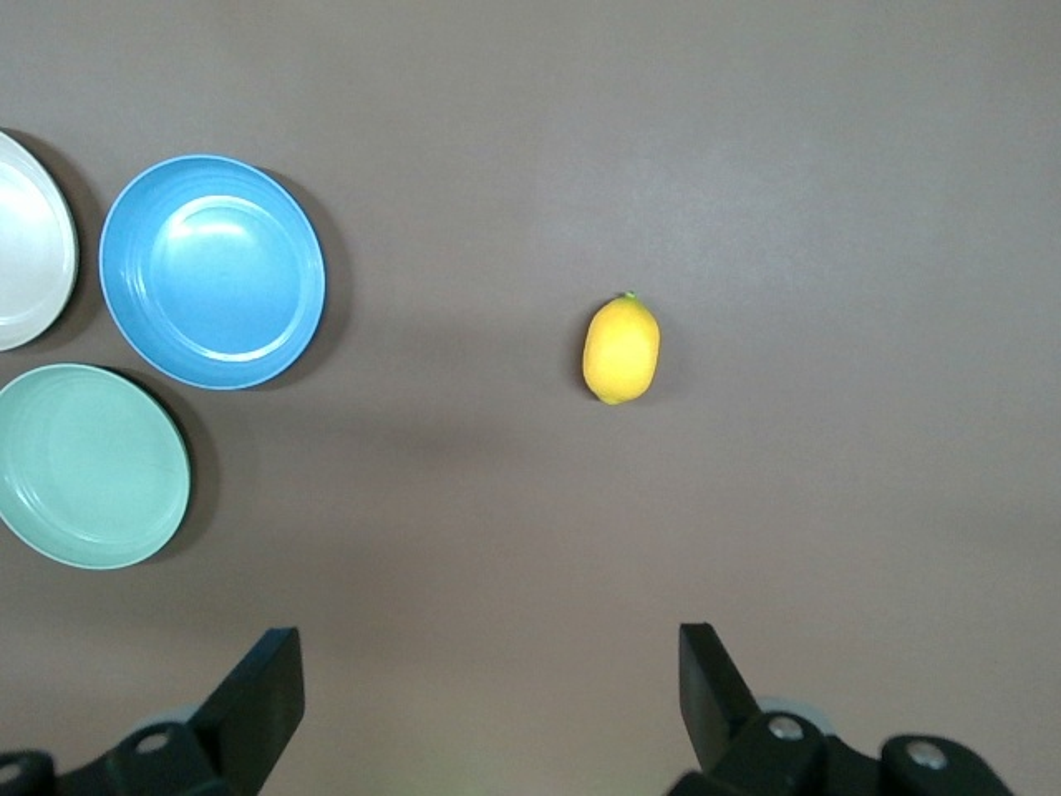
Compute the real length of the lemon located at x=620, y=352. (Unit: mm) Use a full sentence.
In the real world, the longest dimension of the lemon located at x=620, y=352 is about 91 mm.
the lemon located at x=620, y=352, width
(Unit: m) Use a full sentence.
The lemon located at x=620, y=352 is roughly 0.060 m across.
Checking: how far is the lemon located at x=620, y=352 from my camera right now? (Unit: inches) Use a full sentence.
From where the picture was taken, the lemon located at x=620, y=352 is about 19.9 in away.
